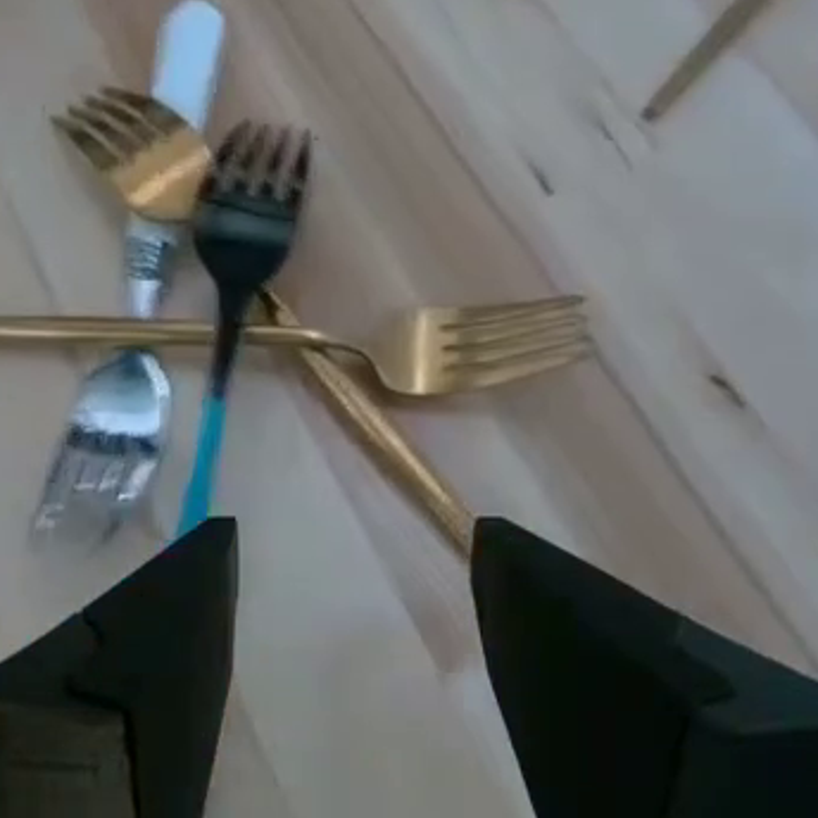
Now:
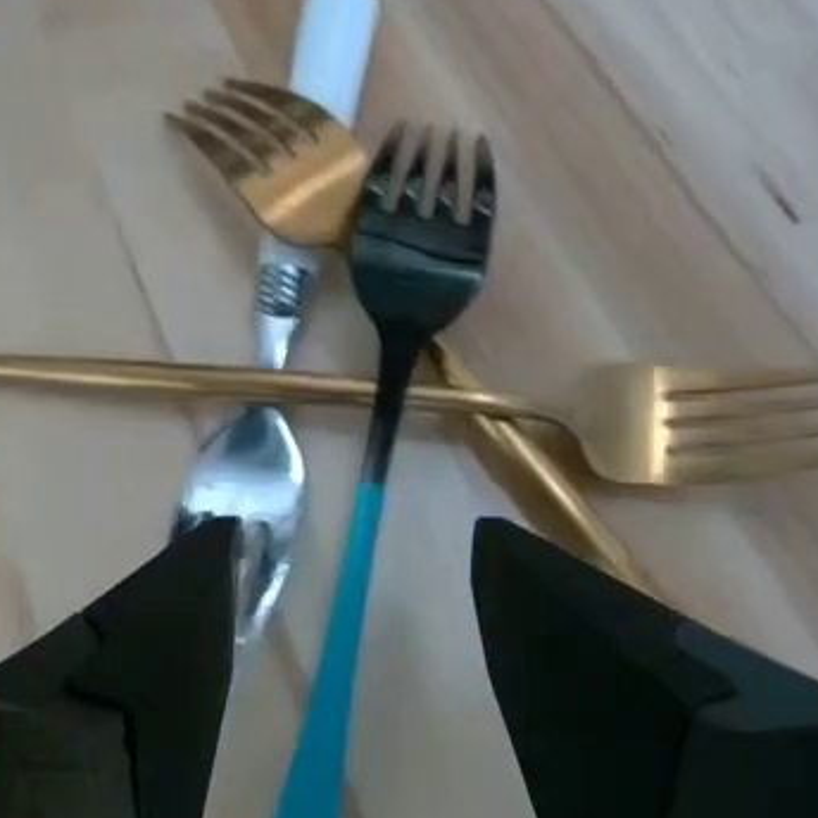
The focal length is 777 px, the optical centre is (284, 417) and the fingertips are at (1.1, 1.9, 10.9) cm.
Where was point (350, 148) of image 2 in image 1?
[198, 145]
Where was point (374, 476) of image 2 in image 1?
[215, 393]
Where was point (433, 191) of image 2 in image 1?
[261, 176]
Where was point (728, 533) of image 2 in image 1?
[491, 433]
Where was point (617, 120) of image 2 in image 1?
[417, 117]
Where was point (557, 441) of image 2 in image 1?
[358, 365]
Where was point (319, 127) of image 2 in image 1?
[174, 129]
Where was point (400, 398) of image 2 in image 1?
[235, 334]
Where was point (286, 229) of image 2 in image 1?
[148, 209]
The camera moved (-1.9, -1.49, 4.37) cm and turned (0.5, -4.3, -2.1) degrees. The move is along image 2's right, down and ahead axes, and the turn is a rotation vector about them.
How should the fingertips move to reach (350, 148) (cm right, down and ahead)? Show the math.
In image 1: (198, 145)
Lens distortion: small
With the camera's turn undone = (198, 145) rotated by (-0.5, 4.3, 2.1) degrees = (267, 152)
Shift in x = 267 - 350 = -83 px
Pixels from centre = 267 - 284 = -17 px
Depth = (focal length * move right - pixels from centre * move ahead) / shift = (777 * (-1.9) - (-17) * 4.37) / (-83) = (-1476.3 - (-74.29)) / (-83) = -1402.01 / (-83) = 16.9 cm
Right of the camera = (x - centre x) * depth / focal length = (350 - 284) * 16.9 / 777 = 1.4 cm
Down from the camera = (y - centre y) * depth / focal length = (148 - 417) * 16.9 / 777 = -5.9 cm
From the fingertips = (right, down, depth) - fingertips = (1.4, -5.9, 16.9) - (1.1, 1.9, 10.9) = (0.3, -7.8, 6.0) cm
Would closing now pinch that exact spot? no
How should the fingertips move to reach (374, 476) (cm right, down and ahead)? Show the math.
In image 1: (215, 393)
Lens distortion: small
With the camera's turn undone = (215, 393) rotated by (-0.5, 4.3, 2.1) degrees = (274, 398)
Shift in x = 274 - 374 = -100 px
Pixels from centre = 274 - 284 = -10 px
Depth = (focal length * move right - pixels from centre * move ahead) / shift = (777 * (-1.9) - (-10) * 4.37) / (-100) = (-1476.3 - (-43.7)) / (-100) = -1432.6 / (-100) = 14.3 cm
Right of the camera = (x - centre x) * depth / focal length = (374 - 284) * 14.3 / 777 = 1.7 cm
Down from the camera = (y - centre y) * depth / focal length = (476 - 417) * 14.3 / 777 = 1.1 cm
From the fingertips = (right, down, depth) - fingertips = (1.7, 1.1, 14.3) - (1.1, 1.9, 10.9) = (0.6, -0.8, 3.4) cm
Would closing now pinch that exact spot? no
